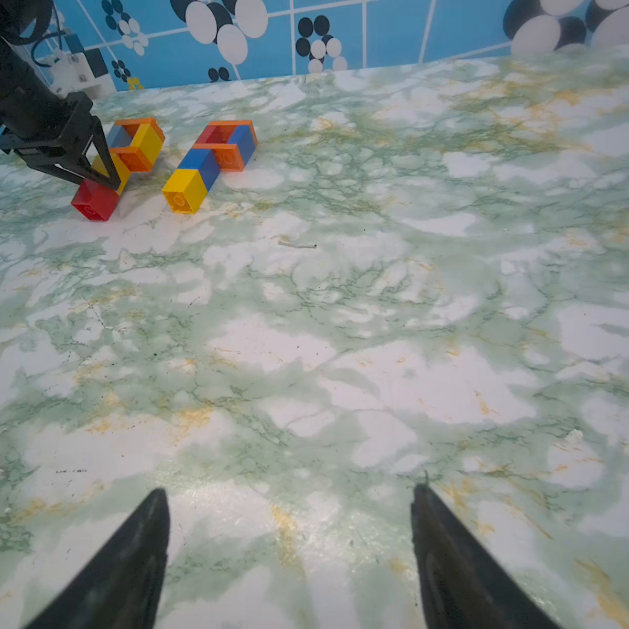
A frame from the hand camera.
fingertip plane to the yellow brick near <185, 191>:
35.6 cm
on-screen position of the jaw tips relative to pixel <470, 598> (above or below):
above
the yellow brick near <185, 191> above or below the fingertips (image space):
above
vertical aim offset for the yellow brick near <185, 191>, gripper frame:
2.0 cm up
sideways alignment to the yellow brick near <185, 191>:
11.7 cm to the left
